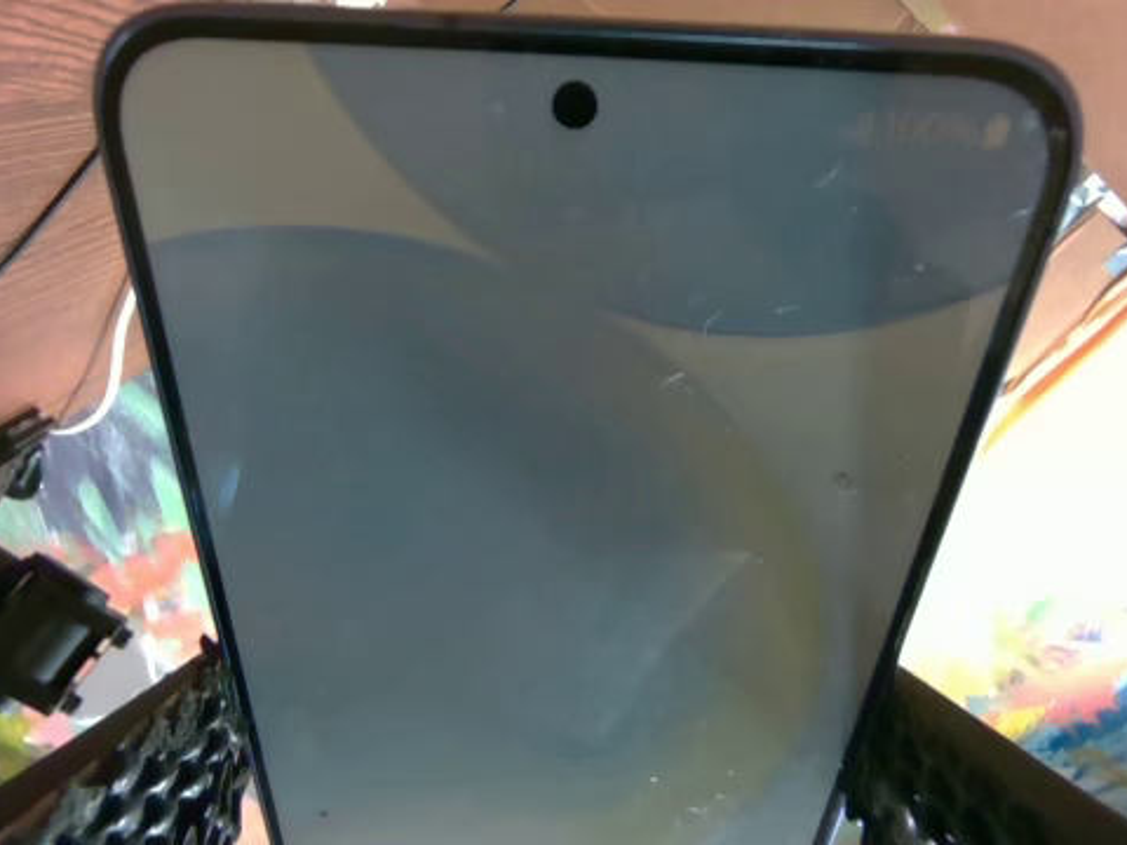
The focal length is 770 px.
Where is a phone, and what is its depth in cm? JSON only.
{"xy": [585, 278], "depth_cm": 6.7}
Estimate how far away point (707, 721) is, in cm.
9.1
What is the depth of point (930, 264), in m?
0.065
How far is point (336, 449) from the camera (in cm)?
7.6
